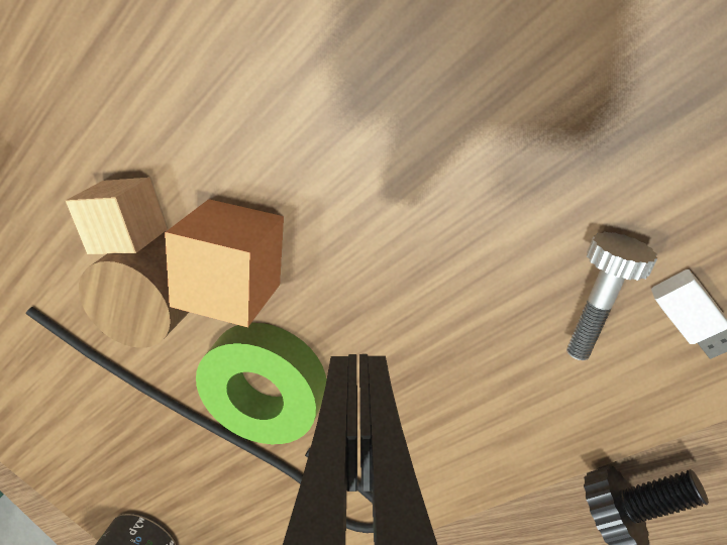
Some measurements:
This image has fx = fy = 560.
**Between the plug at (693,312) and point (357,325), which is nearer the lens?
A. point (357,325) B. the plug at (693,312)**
B

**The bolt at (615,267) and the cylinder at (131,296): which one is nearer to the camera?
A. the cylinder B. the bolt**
B

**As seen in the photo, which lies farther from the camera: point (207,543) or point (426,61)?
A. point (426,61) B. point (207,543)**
B

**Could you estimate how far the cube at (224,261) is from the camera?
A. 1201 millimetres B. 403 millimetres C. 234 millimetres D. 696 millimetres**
C

